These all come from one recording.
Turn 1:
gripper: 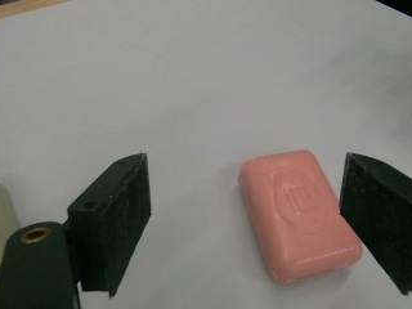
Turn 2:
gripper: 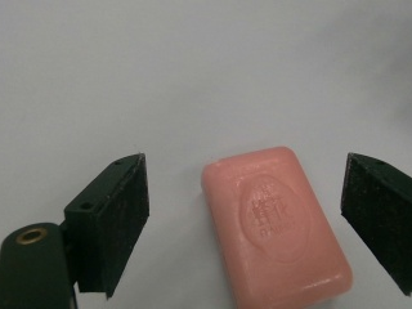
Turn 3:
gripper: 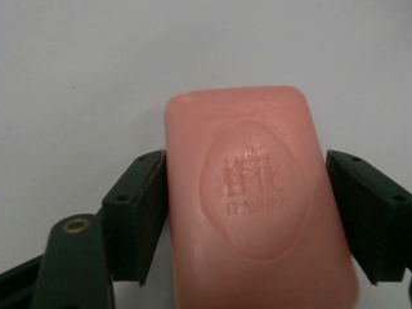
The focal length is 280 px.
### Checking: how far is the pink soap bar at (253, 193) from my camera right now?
3.0 inches

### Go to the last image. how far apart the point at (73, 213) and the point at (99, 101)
2.0 inches

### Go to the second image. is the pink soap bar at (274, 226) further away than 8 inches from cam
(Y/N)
N

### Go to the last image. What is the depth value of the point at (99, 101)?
5.1 inches

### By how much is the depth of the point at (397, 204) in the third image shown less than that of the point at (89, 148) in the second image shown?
4.7 inches

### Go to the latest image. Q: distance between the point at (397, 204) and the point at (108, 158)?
4.0 inches

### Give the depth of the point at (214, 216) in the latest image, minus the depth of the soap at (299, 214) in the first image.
-3.4 inches

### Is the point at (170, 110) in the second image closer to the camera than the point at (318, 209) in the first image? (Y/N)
N

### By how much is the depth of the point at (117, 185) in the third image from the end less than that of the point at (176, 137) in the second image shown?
4.2 inches

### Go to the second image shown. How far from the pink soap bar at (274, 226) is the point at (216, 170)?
1.5 inches

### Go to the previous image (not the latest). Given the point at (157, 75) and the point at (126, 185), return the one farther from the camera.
the point at (157, 75)

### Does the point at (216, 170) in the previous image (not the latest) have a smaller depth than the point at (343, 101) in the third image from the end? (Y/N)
Y

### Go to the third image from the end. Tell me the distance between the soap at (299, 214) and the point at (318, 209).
0.5 inches

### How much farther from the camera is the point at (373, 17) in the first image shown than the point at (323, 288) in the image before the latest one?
9.1 inches

